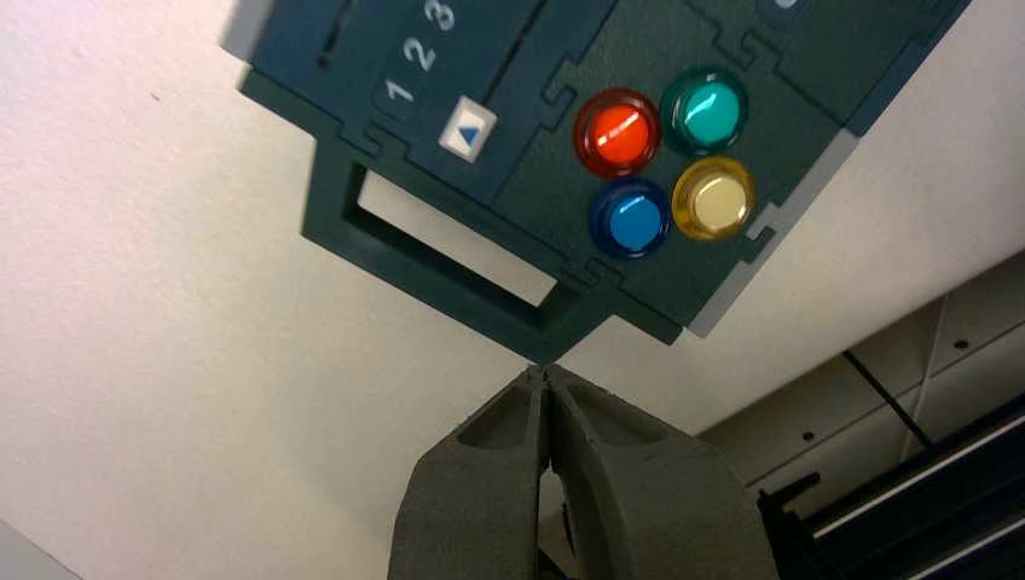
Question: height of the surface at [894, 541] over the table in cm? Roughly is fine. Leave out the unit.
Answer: 3

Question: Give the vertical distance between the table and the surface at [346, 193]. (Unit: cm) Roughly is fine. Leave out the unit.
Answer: 9

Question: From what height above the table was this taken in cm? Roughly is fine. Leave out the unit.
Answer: 29

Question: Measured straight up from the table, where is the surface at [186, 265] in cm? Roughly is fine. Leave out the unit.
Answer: 0

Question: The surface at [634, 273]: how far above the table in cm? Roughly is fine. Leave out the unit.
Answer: 9

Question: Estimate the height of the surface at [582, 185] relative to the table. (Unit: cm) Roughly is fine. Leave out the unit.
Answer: 9

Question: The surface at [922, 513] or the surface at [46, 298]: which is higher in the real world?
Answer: surface at [922, 513]

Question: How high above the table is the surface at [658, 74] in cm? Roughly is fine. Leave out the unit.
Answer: 8

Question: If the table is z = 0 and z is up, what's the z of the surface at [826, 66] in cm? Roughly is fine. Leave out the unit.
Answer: 8

